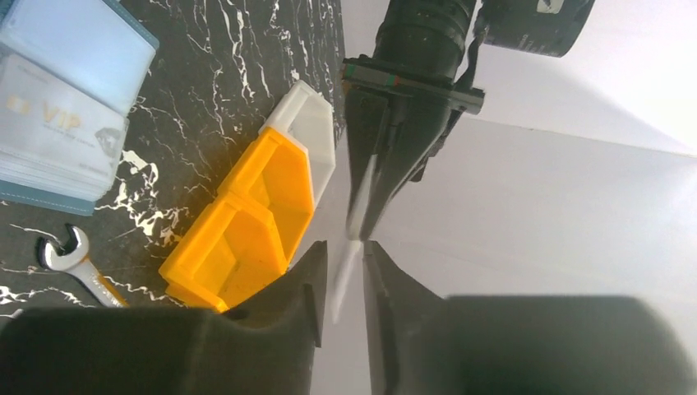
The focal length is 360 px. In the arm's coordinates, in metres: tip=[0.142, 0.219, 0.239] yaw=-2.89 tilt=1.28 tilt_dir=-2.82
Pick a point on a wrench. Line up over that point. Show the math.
Wrench: at (73, 263)
Going straight down, the gripper lands: left of the image
Error right in the image ~ 0.007 m
Error up in the image ~ -0.116 m
Image right, in the arm's axes = (cos(yaw), sin(yaw)) = (cos(-2.89), sin(-2.89)) = (-0.969, -0.249)
Image up, in the arm's axes = (-sin(yaw), cos(yaw)) = (0.249, -0.969)
Move = error right * image right + error up * image up = 0.007 * (-0.969, -0.249) + (-0.116) * (0.249, -0.969) = (-0.036, 0.111) m
Goal = tip + move = (0.142, 0.219) + (-0.036, 0.111) = (0.106, 0.330) m
Distance to move = sqrt((-0.036)**2 + 0.111**2) = 0.117 m
Lined up already (within 0.02 m)? 0.117 >= 0.02, so no
